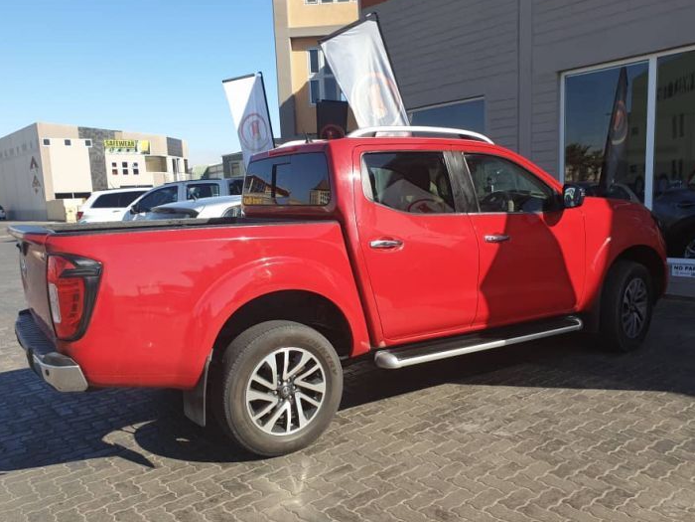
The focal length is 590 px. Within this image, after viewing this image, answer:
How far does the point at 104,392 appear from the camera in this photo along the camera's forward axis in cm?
504

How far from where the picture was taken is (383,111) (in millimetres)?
8625

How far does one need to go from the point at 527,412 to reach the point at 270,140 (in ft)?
34.9

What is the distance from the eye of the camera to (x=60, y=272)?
307 cm

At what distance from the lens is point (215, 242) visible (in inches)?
132

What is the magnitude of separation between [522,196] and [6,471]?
4147 millimetres

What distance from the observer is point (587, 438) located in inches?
147

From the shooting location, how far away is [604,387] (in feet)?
15.2

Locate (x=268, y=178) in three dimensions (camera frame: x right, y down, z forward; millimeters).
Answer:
(-650, -677, 4862)

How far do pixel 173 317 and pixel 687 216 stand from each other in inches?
289

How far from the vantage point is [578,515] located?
2882 mm

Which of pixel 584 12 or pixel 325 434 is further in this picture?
pixel 584 12

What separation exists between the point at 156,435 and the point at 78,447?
0.50m

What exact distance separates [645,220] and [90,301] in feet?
15.8

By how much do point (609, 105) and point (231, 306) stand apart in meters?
7.40

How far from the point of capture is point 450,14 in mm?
10349

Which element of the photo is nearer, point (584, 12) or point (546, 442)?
point (546, 442)

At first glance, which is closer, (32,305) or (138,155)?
(32,305)

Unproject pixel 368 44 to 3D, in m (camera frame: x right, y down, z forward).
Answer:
(0.31, -3.14, 8.61)

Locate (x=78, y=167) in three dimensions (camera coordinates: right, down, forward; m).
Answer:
(-26.16, -9.08, 57.59)

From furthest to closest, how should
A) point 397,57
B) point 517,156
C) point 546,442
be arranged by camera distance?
point 397,57, point 517,156, point 546,442

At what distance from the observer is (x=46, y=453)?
3.86 m

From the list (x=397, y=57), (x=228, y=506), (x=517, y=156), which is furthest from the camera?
(x=397, y=57)
